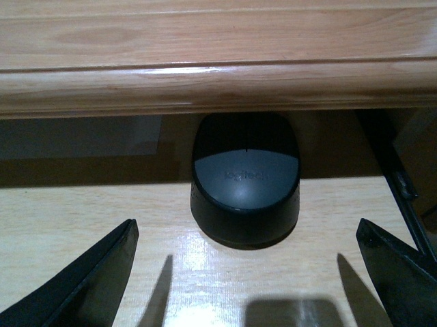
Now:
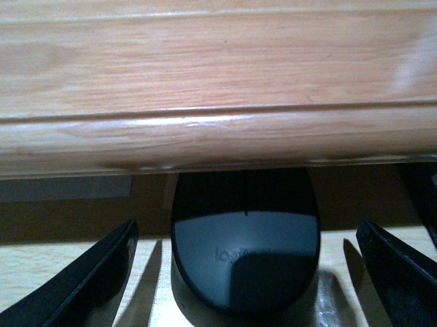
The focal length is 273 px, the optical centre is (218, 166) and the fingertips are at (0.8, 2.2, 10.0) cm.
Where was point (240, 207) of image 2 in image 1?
[242, 146]
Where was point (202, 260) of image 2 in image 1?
[215, 178]
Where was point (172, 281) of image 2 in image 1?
[191, 204]
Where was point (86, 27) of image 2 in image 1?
[143, 18]
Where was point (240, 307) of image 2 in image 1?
[241, 207]
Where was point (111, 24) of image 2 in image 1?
[159, 17]
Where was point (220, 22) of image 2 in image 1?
[230, 16]
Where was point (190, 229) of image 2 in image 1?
[206, 162]
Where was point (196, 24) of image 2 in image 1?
[215, 17]
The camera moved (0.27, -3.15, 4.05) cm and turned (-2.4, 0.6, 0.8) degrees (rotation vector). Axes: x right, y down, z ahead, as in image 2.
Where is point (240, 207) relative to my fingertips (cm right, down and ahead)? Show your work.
In image 1: (242, 146)
Lens distortion: small
Corrected for the turn = (242, 146) rotated by (2.4, -0.6, -0.8) degrees = (239, 134)
Disparity in y = 134 - 207 = -73 px
Pixels from centre = 134 - 166 = -32 px
Depth = (focal length · move down - pixels from centre · move ahead) / disparity = (273 · (-3.15) - (-32) · 4.05) / (-73) = (-859.95 - (-129.6)) / (-73) = -730.35 / (-73) = 10.0 cm
Right of the camera = (x - centre x) · depth / focal length = (240 - 218) · 10.0 / 273 = 0.8 cm
Down from the camera = (y - centre y) · depth / focal length = (207 - 166) · 10.0 / 273 = 1.5 cm
From the fingertips = (right, down, depth) - fingertips = (0.8, 1.5, 10.0) - (0.8, 2.2, 10.0) = (0.0, -0.7, 0.0) cm
If I closed now, would that point be between the fingertips? yes
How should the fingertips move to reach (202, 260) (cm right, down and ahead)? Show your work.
In image 1: (215, 178)
Lens distortion: small
Corrected for the turn = (215, 178) rotated by (2.4, -0.6, -0.8) degrees = (212, 167)
Disparity in y = 167 - 260 = -93 px
Pixels from centre = 167 - 166 = 1 px
Depth = (focal length · move down - pixels from centre · move ahead) / disparity = (273 · (-3.15) - 1 · 4.05) / (-93) = (-859.95 - 4.05) / (-93) = -864 / (-93) = 9.3 cm
Right of the camera = (x - centre x) · depth / focal length = (202 - 218) · 9.3 / 273 = -0.5 cm
Down from the camera = (y - centre y) · depth / focal length = (260 - 166) · 9.3 / 273 = 3.2 cm
From the fingertips = (right, down, depth) - fingertips = (-0.5, 3.2, 9.3) - (0.8, 2.2, 10.0) = (-1.3, 1.0, -0.7) cm
If I closed now, would that point be between the fingertips? yes
